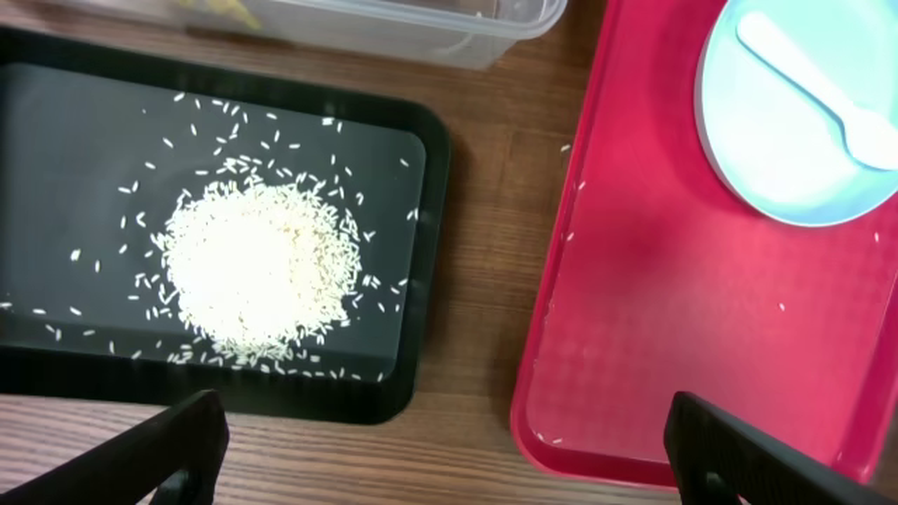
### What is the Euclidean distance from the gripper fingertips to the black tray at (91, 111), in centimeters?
The gap from the gripper tips to the black tray at (91, 111) is around 29 cm.

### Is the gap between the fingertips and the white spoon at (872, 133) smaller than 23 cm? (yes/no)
no

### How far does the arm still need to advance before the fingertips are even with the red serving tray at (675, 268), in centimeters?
The approach-axis offset between the TCP and the red serving tray at (675, 268) is 22 cm.

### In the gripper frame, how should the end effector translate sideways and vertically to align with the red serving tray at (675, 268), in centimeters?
The sideways and vertical offset from the gripper's axis to the red serving tray at (675, 268) is 16 cm to the right and 8 cm down.

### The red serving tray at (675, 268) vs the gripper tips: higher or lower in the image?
In the image, the red serving tray at (675, 268) appears higher than the gripper tips.

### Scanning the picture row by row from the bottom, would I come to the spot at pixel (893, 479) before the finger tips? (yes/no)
Yes.

